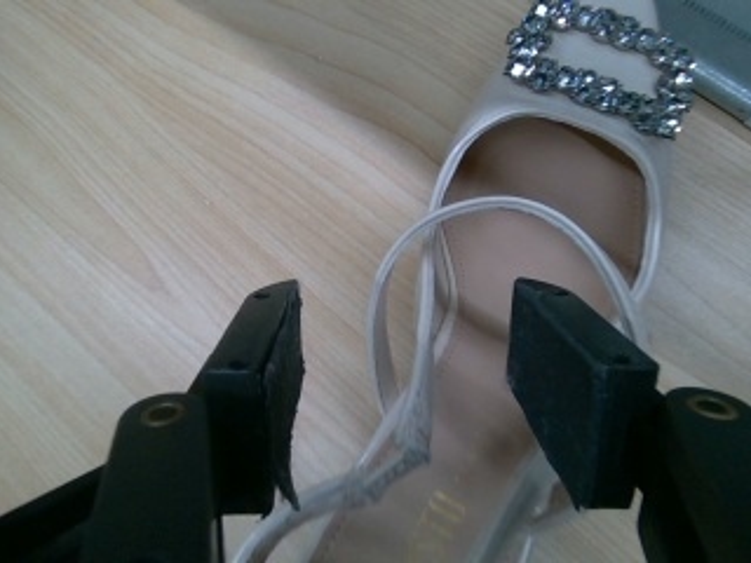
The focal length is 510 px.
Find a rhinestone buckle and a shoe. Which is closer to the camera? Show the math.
Rhinestone buckle: pixel (653, 111), depth: about 14.8 cm
Shoe: pixel (547, 202), depth: about 18.7 cm
Comparison: 14.8 < 18.7
Closer: rhinestone buckle
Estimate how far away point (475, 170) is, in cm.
19.1
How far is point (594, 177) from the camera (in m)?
0.179
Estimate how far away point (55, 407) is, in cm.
20.3
